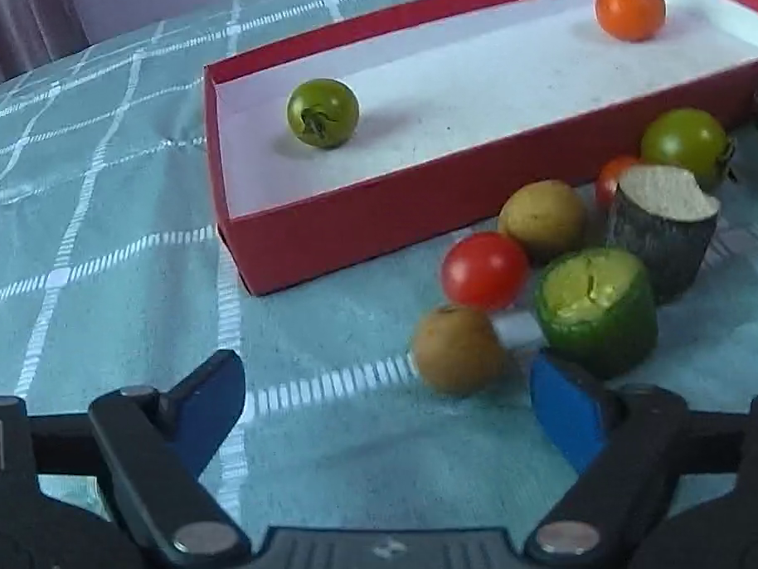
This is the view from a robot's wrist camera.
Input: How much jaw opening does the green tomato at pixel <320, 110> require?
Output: 35 mm.
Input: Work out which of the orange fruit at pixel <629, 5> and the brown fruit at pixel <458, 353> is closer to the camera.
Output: The brown fruit.
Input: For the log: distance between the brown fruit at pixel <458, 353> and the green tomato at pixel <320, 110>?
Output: 165 mm.
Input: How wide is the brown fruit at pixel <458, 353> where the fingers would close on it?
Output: 23 mm.
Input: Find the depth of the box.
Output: 330 mm.
